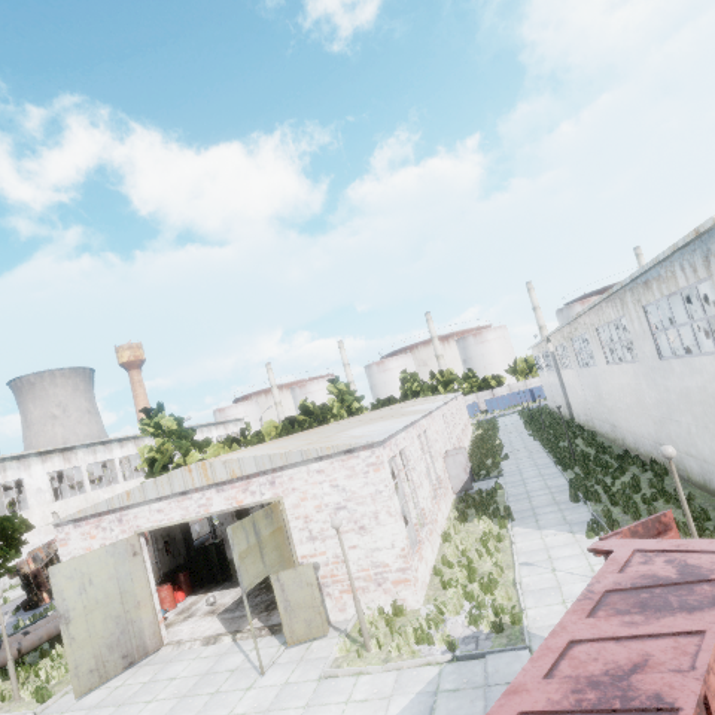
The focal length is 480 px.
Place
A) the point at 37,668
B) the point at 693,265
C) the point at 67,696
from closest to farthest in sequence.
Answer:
the point at 693,265, the point at 67,696, the point at 37,668

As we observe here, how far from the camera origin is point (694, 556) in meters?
5.91

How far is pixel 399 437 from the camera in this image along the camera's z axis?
17.6m

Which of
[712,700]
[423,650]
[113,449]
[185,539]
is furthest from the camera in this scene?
[113,449]

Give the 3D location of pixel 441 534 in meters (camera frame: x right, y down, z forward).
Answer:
(3.39, 7.19, 18.96)

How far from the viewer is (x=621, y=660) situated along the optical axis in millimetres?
4321

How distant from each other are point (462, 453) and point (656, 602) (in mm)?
22014

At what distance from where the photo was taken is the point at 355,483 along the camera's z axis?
47.2 ft

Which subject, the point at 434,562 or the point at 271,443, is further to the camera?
the point at 271,443

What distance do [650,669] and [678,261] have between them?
13.0m

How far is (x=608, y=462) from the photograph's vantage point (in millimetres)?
23282

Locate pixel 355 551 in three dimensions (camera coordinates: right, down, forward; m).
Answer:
(-0.07, 5.96, 14.28)

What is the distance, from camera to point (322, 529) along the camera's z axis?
14582 millimetres

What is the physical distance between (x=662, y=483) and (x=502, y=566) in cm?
814

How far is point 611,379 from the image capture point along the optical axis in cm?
2516

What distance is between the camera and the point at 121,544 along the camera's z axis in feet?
51.8

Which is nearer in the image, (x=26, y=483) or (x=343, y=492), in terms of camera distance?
(x=343, y=492)

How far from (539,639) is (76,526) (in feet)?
51.3

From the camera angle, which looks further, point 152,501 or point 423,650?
point 152,501

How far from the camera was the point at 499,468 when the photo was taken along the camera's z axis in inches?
1224

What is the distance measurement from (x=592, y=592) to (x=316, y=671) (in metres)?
8.83

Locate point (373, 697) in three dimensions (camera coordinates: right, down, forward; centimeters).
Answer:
(33, 735, 1001)

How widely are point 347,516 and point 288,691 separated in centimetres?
471
